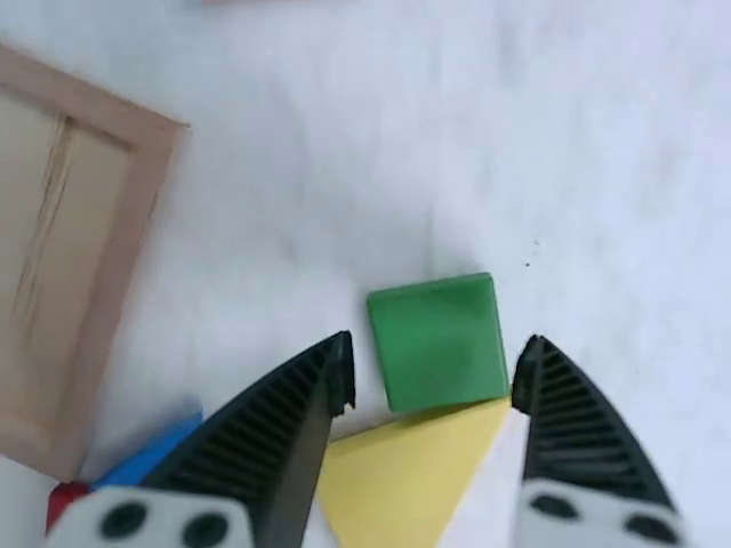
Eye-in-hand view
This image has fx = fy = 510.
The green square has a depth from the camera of 15.1 cm.
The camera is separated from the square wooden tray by 15.8 cm.
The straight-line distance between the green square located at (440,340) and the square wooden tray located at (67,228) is 11.8 cm.
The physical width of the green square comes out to 3.7 cm.
